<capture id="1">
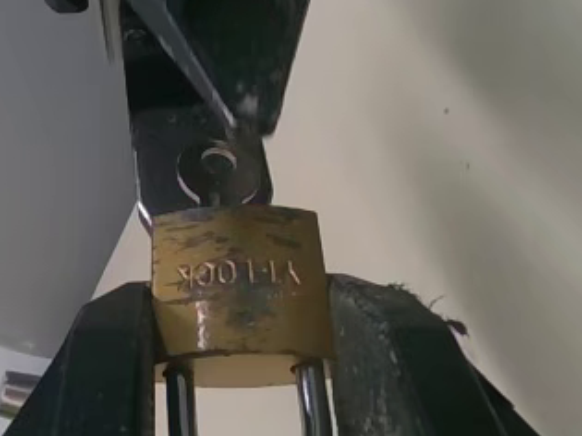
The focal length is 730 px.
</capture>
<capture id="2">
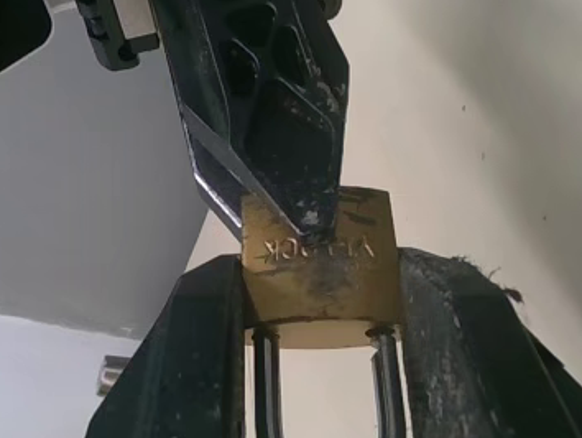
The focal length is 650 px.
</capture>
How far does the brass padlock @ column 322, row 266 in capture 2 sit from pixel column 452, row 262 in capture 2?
That's roughly 0.018m.

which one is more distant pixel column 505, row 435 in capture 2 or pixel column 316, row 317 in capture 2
Pixel column 316, row 317 in capture 2 is the more distant one.

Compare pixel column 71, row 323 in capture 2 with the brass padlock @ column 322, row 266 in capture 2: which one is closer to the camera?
That would be the brass padlock @ column 322, row 266 in capture 2.

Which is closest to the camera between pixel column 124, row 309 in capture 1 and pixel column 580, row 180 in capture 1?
Closer: pixel column 124, row 309 in capture 1

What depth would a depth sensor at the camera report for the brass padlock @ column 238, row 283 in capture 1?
Approximately 0.091m.

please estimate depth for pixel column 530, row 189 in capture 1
0.219m.

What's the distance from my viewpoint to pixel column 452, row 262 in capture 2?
It's 0.088m away.

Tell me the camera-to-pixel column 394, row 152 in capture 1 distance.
0.290m, roughly.

